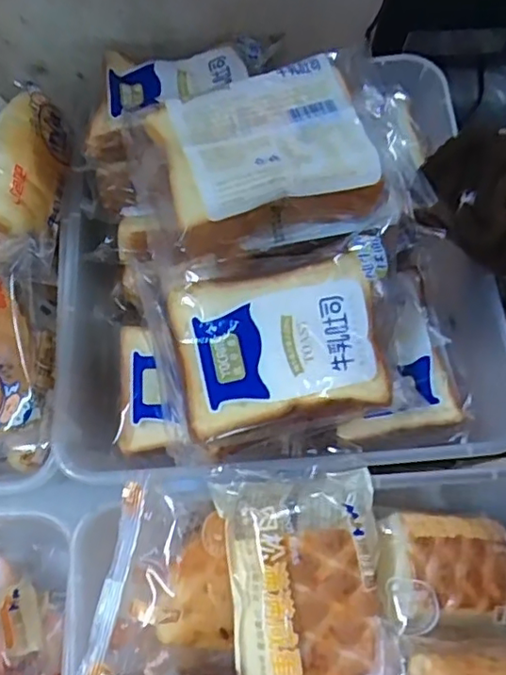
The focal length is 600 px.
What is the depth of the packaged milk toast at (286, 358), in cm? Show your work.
Opposite edges: (156, 350), (393, 307)
Physical span: about 12.8 cm
Apparent span = sqrt((393 - 156)^2 + (350 - 307)^2) = 241 px
Depth = focal length * physical span / apparent span = 600 * 12.8 / 241 = 31.9 cm
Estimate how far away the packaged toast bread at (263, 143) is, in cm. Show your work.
Opposite edges: (168, 196), (401, 122)
Physical span: about 12.7 cm
Apparent span = sqrt((401 - 168)^2 + (196 - 122)^2) = 244 px
Depth = focal length * physical span / apparent span = 600 * 12.7 / 244 = 31.2 cm
